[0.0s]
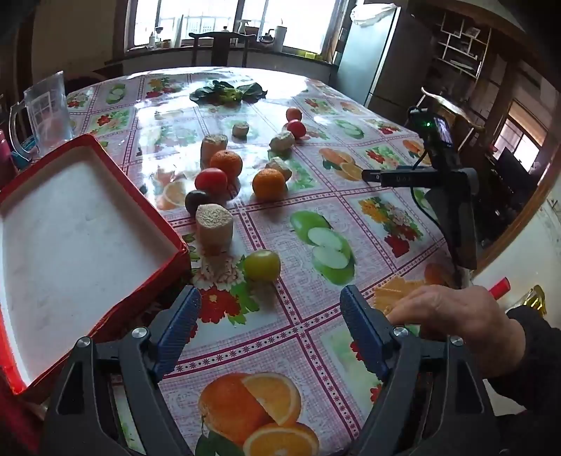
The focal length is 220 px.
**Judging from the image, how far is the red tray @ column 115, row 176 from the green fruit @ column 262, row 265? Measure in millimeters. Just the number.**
194

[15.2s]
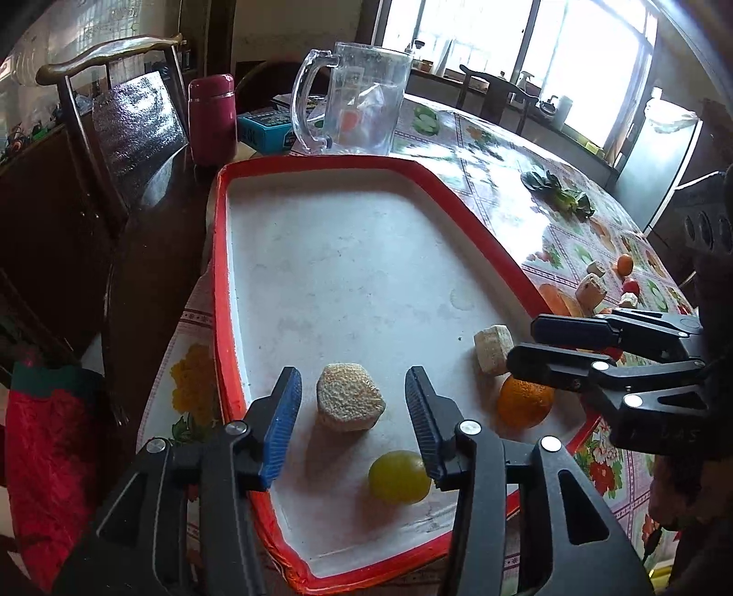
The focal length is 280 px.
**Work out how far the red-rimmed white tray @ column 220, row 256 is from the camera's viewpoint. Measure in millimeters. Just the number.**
152

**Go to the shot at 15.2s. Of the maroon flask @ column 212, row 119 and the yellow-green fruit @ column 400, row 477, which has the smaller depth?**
yellow-green fruit

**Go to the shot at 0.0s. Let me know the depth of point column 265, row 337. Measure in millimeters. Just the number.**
138

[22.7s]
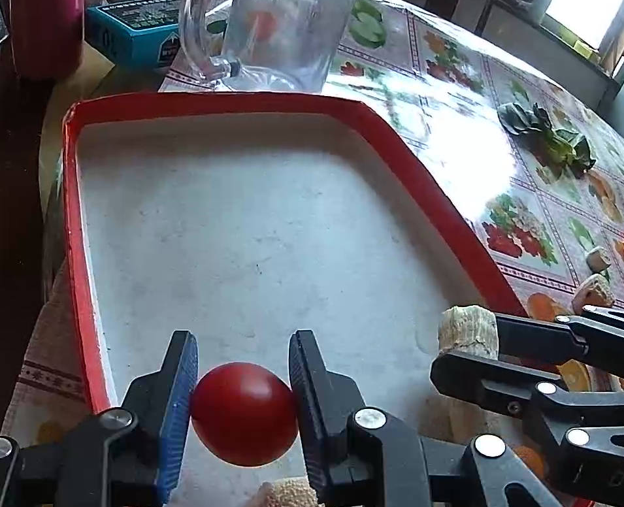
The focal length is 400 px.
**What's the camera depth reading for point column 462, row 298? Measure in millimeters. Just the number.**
227

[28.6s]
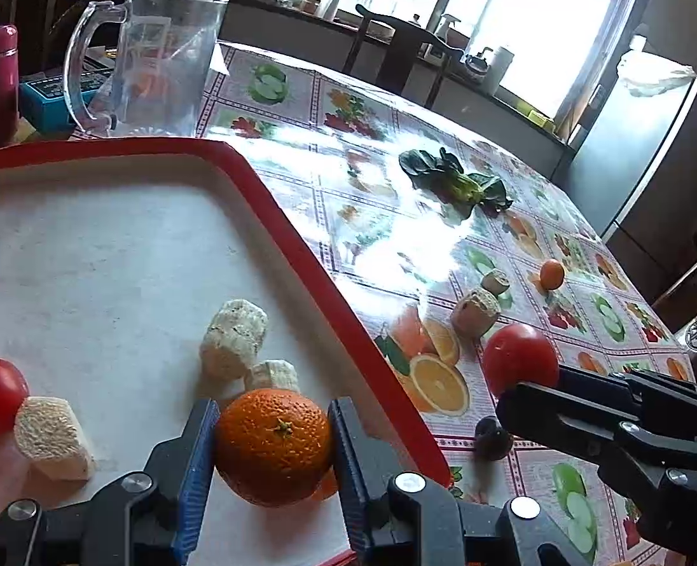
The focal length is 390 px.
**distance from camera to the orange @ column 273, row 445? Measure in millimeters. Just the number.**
94

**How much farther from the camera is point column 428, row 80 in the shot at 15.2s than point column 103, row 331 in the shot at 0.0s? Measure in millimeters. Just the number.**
1053

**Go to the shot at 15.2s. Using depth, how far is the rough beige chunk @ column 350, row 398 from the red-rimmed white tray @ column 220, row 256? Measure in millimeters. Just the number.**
110

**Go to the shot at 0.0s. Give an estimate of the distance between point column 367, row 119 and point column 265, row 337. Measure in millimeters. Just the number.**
586

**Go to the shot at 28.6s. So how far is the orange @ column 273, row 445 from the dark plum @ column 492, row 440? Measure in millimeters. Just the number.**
166

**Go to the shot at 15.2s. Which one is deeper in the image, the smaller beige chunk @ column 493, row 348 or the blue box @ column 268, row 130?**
blue box

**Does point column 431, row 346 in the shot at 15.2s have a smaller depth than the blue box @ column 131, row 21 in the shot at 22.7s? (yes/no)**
Yes.

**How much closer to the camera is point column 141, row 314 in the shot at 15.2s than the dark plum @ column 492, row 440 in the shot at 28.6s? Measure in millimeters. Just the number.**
32

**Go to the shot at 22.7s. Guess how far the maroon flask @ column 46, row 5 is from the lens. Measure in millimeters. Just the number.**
229

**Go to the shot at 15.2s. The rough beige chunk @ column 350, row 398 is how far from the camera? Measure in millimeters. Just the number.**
110

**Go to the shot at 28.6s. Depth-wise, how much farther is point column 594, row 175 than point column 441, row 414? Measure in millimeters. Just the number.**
1322

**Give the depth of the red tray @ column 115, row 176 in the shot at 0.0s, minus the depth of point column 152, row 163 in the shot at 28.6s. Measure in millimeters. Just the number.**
-75

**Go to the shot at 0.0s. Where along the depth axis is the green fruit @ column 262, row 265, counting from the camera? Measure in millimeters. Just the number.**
156

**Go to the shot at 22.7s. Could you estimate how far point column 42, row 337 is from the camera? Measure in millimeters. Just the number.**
136

